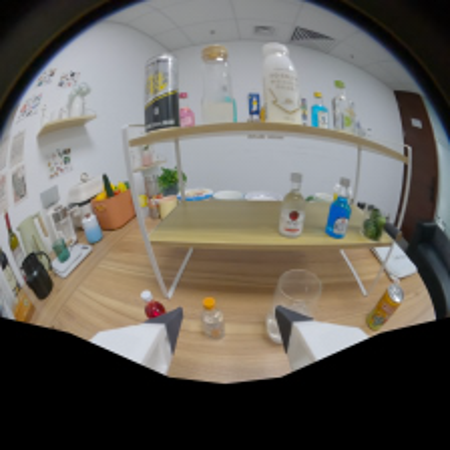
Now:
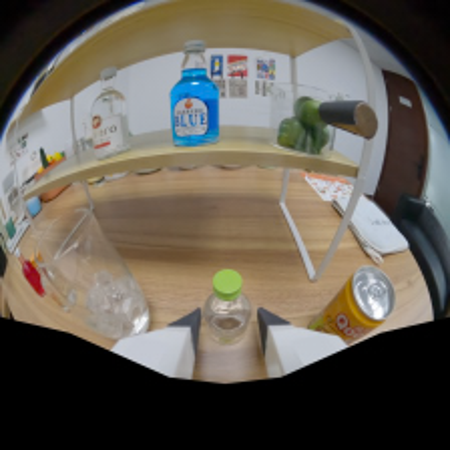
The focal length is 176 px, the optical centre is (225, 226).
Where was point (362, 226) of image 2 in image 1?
[388, 262]
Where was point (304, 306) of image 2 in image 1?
[363, 309]
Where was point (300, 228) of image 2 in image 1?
[354, 267]
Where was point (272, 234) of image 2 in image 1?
[341, 272]
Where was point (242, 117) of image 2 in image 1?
[279, 158]
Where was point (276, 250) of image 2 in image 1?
[345, 281]
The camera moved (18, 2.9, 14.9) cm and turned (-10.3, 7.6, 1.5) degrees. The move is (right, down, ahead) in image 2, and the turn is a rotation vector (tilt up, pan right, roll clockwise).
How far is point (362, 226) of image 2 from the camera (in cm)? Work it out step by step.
Match in image 1: (388, 262)
Lens distortion: too large to triangulate
Depth ≈ 27.0 cm
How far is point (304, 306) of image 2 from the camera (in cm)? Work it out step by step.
Match in image 1: (363, 309)
Lens distortion: too large to triangulate
Depth ≈ 18.0 cm
